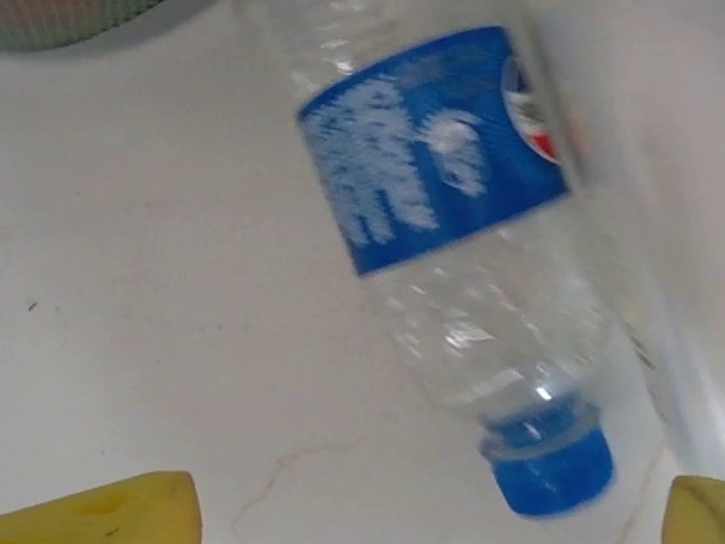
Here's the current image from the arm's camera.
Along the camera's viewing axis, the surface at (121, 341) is 8.8 in out.
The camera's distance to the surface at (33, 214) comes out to 9.0 in.
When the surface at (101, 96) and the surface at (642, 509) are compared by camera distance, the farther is the surface at (101, 96).
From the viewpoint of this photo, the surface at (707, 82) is 6.8 in away.
